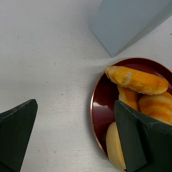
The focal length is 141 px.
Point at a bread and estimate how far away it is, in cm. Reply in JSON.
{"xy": [136, 79], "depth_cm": 25.3}
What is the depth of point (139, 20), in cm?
26.5
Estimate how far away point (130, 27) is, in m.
0.29
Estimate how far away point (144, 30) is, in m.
0.30
